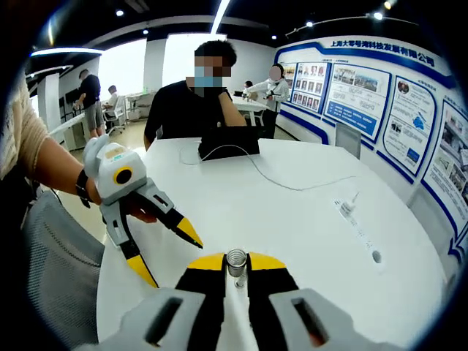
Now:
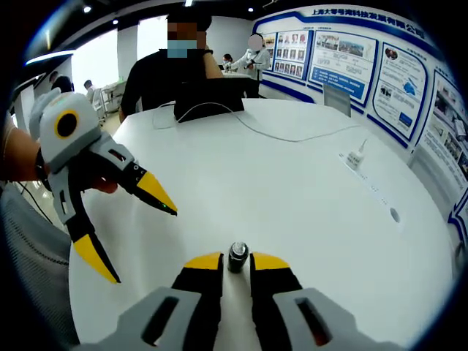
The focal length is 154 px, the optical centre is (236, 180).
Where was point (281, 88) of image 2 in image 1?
[298, 120]
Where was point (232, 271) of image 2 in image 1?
[238, 286]
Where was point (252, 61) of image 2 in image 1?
[272, 92]
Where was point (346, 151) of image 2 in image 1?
[341, 200]
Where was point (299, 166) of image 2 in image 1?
[297, 213]
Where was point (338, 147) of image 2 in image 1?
[336, 194]
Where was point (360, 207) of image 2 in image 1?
[342, 250]
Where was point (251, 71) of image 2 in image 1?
[270, 102]
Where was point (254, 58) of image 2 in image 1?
[274, 89]
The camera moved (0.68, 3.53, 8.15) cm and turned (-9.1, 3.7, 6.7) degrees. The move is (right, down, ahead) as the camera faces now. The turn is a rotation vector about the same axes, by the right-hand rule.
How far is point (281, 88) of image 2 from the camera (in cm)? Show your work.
Match in image 1: (298, 120)
Lens distortion: too large to triangulate
Estimated depth ≈ 282.6 cm
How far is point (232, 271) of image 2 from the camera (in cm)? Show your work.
Match in image 1: (238, 286)
Lens distortion: too large to triangulate
Estimated depth ≈ 14.0 cm
